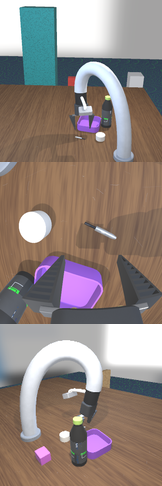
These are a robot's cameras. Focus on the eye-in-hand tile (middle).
How much lateral travel brings the tool tip in line with the tray? Roughly is fine.
Answer:
That's 0.03 meters to the left.
How much lateral travel brings the tool tip in line with the cylinder? Roughly is fine.
Answer:
That's 0.08 meters to the left.
What is the separation between the fingertips and the plug? Roughly is fine.
Answer:
About 0.05 meters.
